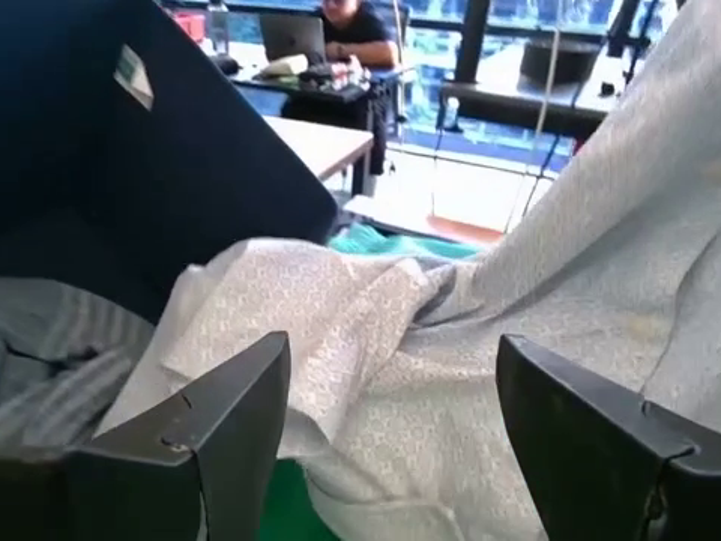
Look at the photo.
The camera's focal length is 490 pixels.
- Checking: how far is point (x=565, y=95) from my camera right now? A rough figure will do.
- 933 mm or so.
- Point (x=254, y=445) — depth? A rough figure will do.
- Around 79 mm.
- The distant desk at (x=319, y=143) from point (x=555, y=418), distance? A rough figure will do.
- It comes to 992 mm.
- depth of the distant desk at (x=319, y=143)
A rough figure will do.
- Estimated at 1022 mm.
